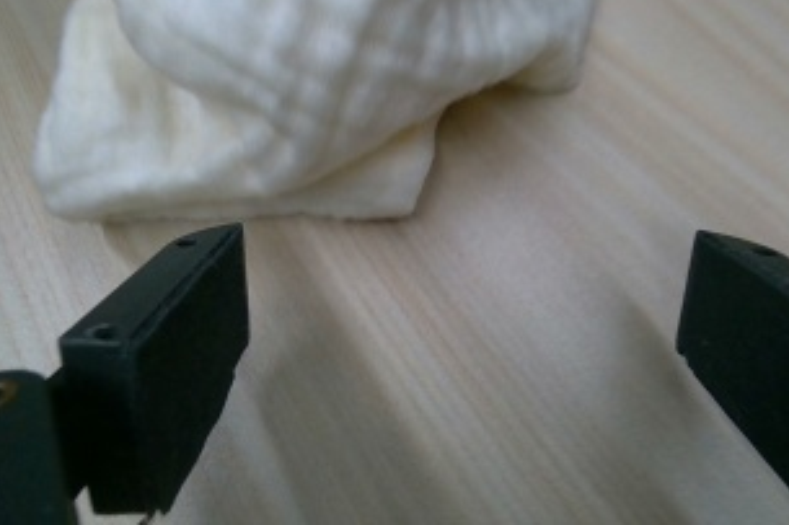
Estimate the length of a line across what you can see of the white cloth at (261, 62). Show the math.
Physical size ≈ 11.5 cm
Opposite edges: (60, 62), (580, 62)
Apparent size = 580 − 60 = 520 px
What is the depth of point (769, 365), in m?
0.071
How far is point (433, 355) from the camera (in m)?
0.107
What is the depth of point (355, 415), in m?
0.102
